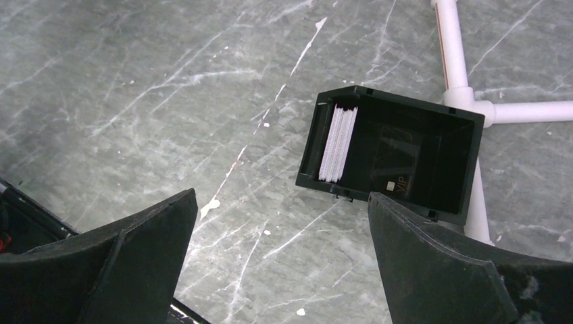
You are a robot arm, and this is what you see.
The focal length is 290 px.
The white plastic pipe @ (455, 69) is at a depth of 14.5 inches.
